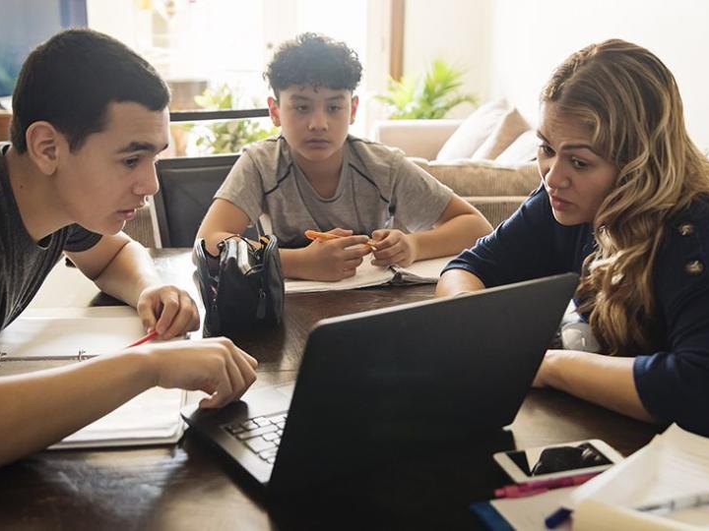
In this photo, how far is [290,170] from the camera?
203 cm

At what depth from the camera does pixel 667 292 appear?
112cm

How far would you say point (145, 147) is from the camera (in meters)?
1.26

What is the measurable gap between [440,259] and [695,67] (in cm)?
138

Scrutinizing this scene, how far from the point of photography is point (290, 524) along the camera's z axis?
785 millimetres

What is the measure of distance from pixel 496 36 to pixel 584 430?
4569 millimetres

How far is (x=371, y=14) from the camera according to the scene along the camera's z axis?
5.60m

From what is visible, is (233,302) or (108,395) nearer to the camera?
(108,395)

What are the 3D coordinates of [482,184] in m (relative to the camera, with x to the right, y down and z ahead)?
(0.38, -0.24, 2.58)

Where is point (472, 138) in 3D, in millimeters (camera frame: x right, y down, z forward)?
(604, -654, 4475)

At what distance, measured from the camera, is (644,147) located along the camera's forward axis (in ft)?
3.91

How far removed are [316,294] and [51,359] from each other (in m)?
0.52

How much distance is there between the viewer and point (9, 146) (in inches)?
52.1

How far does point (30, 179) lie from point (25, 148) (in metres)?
0.04

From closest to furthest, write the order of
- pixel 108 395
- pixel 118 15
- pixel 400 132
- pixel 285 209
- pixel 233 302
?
pixel 108 395 < pixel 233 302 < pixel 285 209 < pixel 400 132 < pixel 118 15

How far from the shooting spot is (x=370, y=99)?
5.69 m

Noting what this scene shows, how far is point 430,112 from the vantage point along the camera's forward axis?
5311 mm

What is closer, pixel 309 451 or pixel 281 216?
pixel 309 451

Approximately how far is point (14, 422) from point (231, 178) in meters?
1.15

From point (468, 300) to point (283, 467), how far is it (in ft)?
0.76

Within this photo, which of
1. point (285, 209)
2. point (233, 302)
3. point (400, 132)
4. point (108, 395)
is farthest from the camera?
point (400, 132)

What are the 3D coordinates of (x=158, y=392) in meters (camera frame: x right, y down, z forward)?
(-0.24, 0.16, 1.09)

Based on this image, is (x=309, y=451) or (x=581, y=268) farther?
(x=581, y=268)
